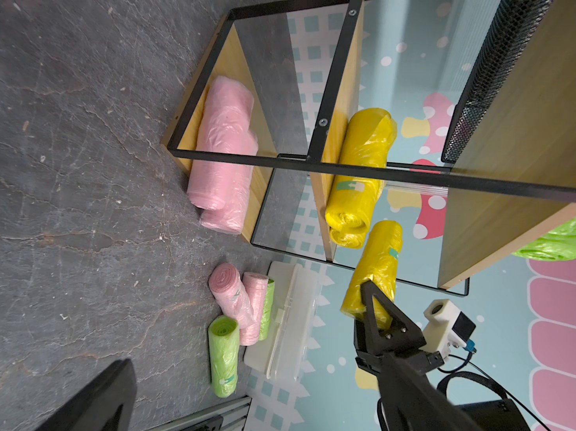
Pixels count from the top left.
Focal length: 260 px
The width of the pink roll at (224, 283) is 51mm.
